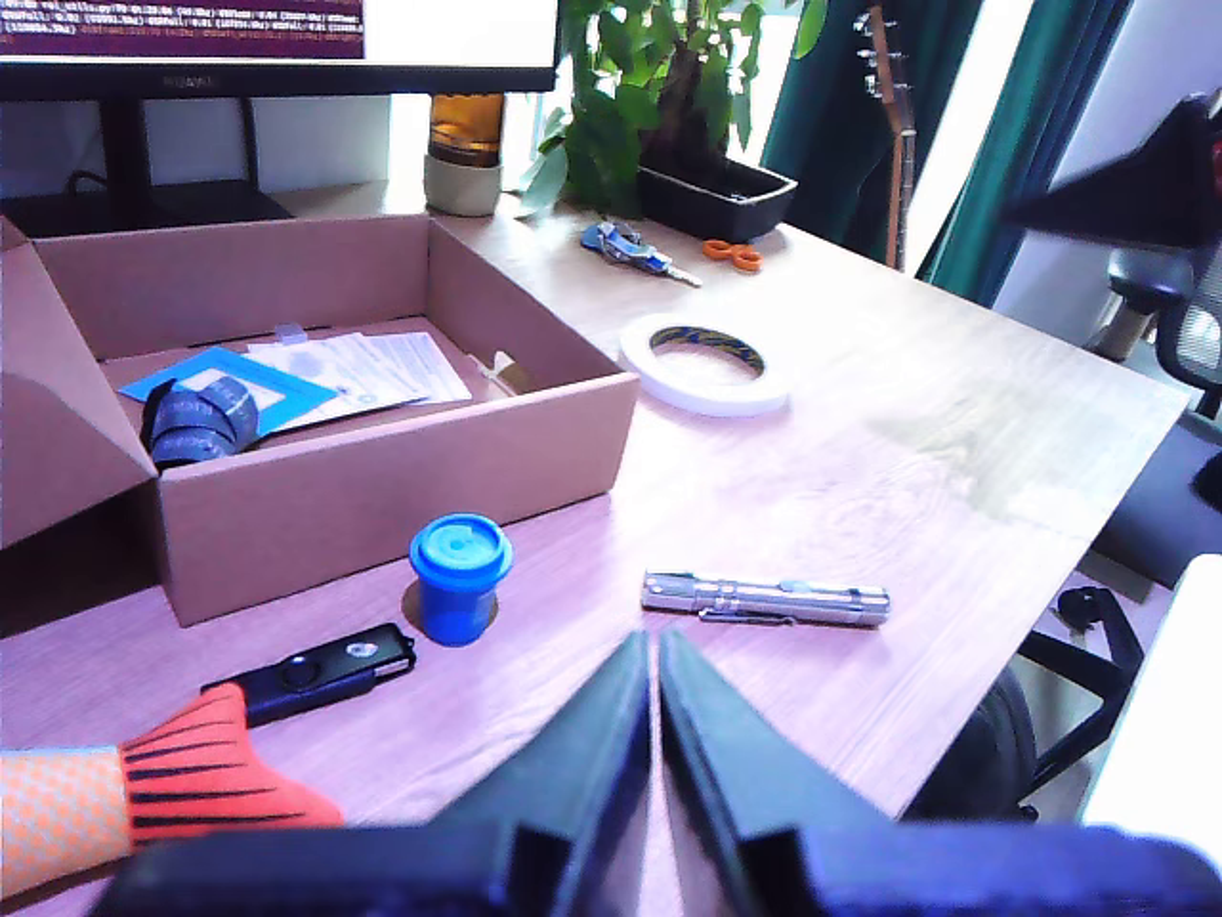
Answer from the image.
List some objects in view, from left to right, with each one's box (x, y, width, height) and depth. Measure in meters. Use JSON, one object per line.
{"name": "brown cardboard box", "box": [0, 216, 638, 409], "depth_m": 0.374}
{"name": "black computer monitor", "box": [0, 0, 559, 237], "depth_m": 0.447}
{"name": "black rolled strap", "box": [141, 376, 117, 94], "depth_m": 0.360}
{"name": "black usb flash drive", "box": [202, 625, 214, 103], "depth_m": 0.305}
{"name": "blue plastic container", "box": [409, 514, 105, 132], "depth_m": 0.314}
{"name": "potted green plant", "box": [523, 0, 304, 241], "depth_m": 0.758}
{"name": "blue keychain", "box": [580, 222, 123, 66], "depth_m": 0.692}
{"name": "white tape roll", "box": [621, 313, 168, 103], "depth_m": 0.539}
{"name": "silver metal flashlight", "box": [642, 571, 248, 56], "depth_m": 0.372}
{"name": "orange scissors", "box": [703, 239, 59, 34], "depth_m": 0.745}

